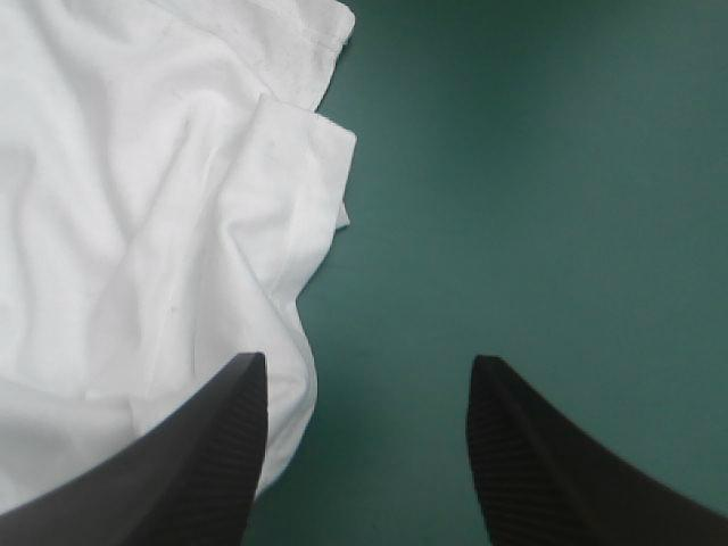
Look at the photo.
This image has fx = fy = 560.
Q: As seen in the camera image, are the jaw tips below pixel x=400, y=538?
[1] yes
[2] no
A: 2
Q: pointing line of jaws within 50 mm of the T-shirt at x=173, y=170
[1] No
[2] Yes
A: 1
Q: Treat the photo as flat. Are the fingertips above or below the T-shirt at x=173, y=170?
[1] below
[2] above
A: 1
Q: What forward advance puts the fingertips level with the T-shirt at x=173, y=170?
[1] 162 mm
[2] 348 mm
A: 1
